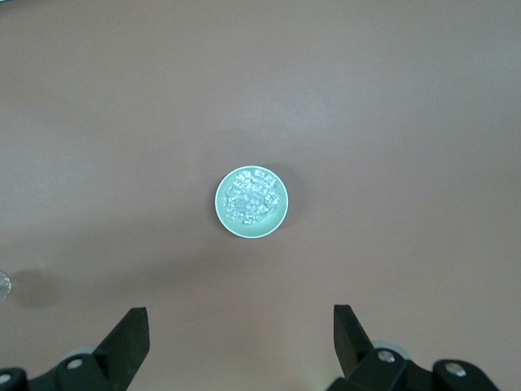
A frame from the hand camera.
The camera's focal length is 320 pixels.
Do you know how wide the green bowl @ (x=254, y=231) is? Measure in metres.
0.135 metres.
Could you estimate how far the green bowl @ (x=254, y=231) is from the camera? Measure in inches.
23.7 inches.
